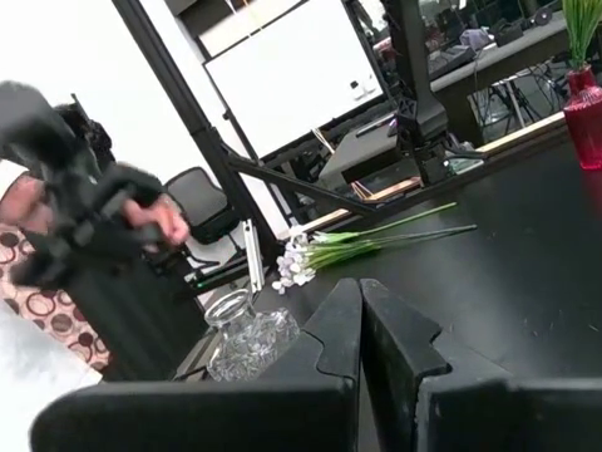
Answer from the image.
> Tell me the distance between the camera and the spot at pixel <575, 196>.
18.6 inches
> How far do you reckon the spot at pixel <24, 34> is from the spot at pixel <316, 338>?
128.4 inches
> The spot at pixel <70, 191> — depth?
15.1 inches
